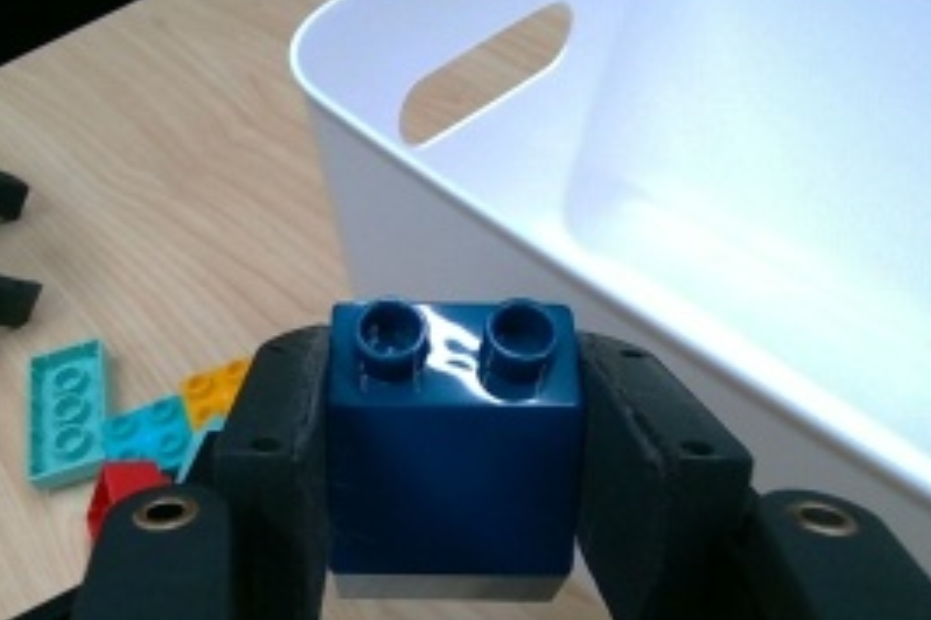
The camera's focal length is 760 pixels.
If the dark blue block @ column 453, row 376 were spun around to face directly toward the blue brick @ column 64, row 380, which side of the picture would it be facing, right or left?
left
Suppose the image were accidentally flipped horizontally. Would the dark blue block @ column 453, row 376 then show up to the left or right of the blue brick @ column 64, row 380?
left
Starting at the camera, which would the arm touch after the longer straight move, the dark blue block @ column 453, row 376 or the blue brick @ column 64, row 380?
the blue brick
